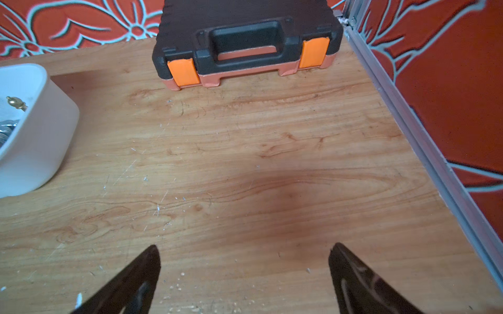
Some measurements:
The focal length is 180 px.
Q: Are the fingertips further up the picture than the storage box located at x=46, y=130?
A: Nope
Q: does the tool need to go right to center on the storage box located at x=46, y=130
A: Nope
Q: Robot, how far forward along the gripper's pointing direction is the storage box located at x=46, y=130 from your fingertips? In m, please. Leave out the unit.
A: 0.140
